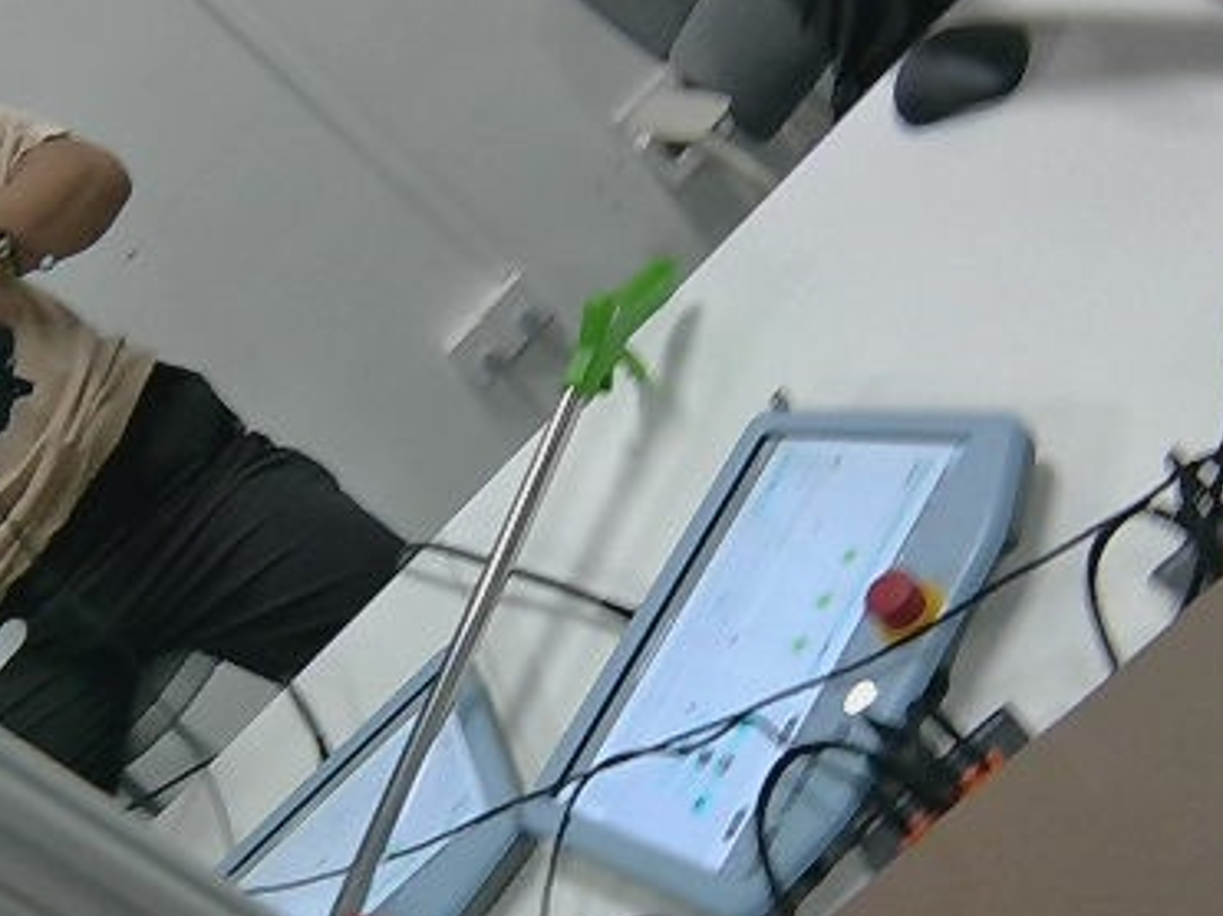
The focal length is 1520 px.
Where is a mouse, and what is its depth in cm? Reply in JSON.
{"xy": [960, 67], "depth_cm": 103.3}
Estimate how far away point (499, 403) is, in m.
2.548
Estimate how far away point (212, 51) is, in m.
2.221
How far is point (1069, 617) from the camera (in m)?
0.722
